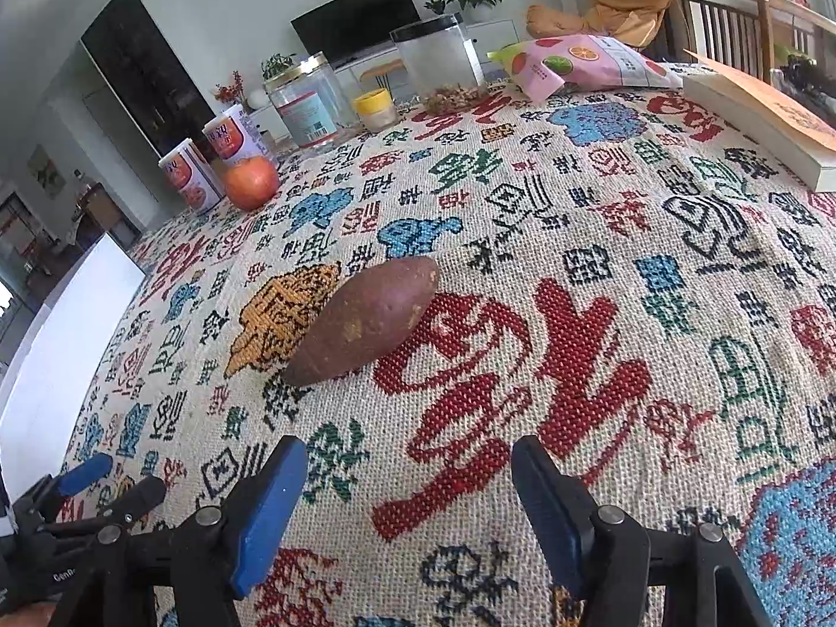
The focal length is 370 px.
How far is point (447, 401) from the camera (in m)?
0.155
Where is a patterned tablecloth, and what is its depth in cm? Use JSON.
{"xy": [582, 323], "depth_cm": 15.1}
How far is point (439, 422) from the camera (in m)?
0.151
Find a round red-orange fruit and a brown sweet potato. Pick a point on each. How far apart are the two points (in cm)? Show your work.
Round red-orange fruit: pixel (250, 182), depth ≈ 36.3 cm
Brown sweet potato: pixel (363, 323), depth ≈ 16.1 cm
Difference in the image plane ≈ 23.6 cm
Depth difference = 36.3 − 16.1 = 20.2 cm
Total distance = √(difference in the image plane² + depth difference²) = √(23.6² + 20.2²) = 31.1 cm
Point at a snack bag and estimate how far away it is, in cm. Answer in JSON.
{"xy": [582, 65], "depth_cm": 26.1}
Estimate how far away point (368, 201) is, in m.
0.286
